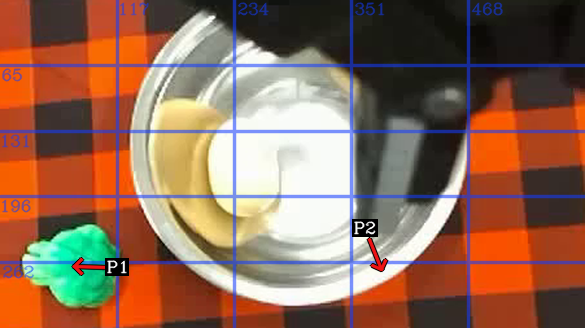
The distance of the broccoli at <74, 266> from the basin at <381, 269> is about 201 mm.
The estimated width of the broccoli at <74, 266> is 62 mm.
